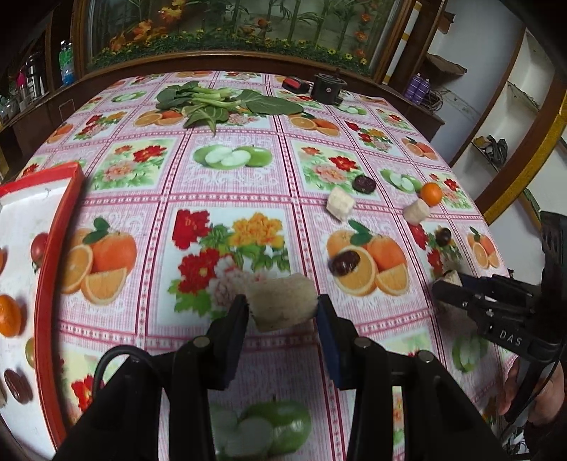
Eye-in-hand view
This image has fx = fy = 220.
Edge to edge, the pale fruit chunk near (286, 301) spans 3.6 centimetres.
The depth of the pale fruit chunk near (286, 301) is 10.7 centimetres.
